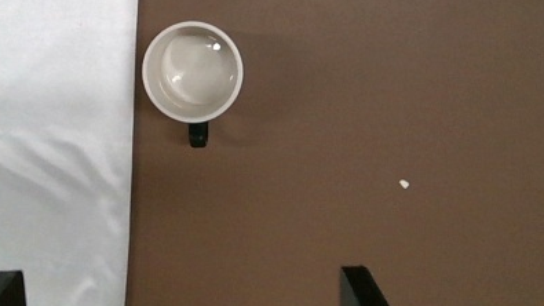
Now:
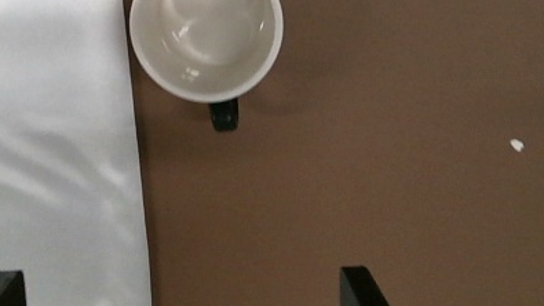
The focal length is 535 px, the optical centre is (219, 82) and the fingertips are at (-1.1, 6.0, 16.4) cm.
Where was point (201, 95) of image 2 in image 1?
[184, 118]
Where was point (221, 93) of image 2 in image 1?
[197, 117]
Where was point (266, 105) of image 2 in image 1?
[228, 138]
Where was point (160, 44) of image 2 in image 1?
[158, 86]
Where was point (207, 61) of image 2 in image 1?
[189, 99]
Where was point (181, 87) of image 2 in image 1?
[170, 111]
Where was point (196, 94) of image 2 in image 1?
[180, 117]
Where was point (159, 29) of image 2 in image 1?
[158, 75]
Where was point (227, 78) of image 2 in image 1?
[203, 111]
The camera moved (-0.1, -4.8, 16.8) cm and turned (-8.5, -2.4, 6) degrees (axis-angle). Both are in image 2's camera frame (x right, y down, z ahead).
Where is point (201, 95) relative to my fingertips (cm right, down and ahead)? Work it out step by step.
In image 1: (184, 118)
Lens distortion: small
Corrected for the turn = (184, 118) rotated by (8.5, 2.4, -6) degrees = (206, 41)
Disparity in y = 41 - 95 = -54 px
Pixels from centre = 41 - 82 = -41 px
Depth = (focal length * move down - pixels from centre * move ahead) / disparity = (535 * (-4.8) - (-41) * 16.8) / (-54) = (-2568 - (-688.8)) / (-54) = -1879.2 / (-54) = 34.8 cm
Right of the camera = (x - centre x) * depth / focal length = (201 - 219) * 34.8 / 535 = -1.2 cm
Down from the camera = (y - centre y) * depth / focal length = (95 - 82) * 34.8 / 535 = 0.8 cm
From the fingertips = (right, down, depth) - fingertips = (-1.2, 0.8, 34.8) - (-1.1, 6.0, 16.4) = (-0.1, -5.2, 18.4) cm
If I closed now, would that point be between the fingertips? no
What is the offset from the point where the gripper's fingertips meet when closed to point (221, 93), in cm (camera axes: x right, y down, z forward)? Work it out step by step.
In image 1: (197, 117)
Lens distortion: small
Corrected for the turn = (197, 117) rotated by (8.5, 2.4, -6) degrees = (219, 39)
Disparity in y = 39 - 93 = -54 px
Pixels from centre = 39 - 82 = -43 px
Depth = (focal length * move down - pixels from centre * move ahead) / disparity = (535 * (-4.8) - (-43) * 16.8) / (-54) = (-2568 - (-722.4)) / (-54) = -1845.6 / (-54) = 34.2 cm
Right of the camera = (x - centre x) * depth / focal length = (221 - 219) * 34.2 / 535 = 0.1 cm
Down from the camera = (y - centre y) * depth / focal length = (93 - 82) * 34.2 / 535 = 0.7 cm
From the fingertips = (right, down, depth) - fingertips = (0.1, 0.7, 34.2) - (-1.1, 6.0, 16.4) = (1.2, -5.3, 17.8) cm
If I closed now, would that point be between the fingertips? no
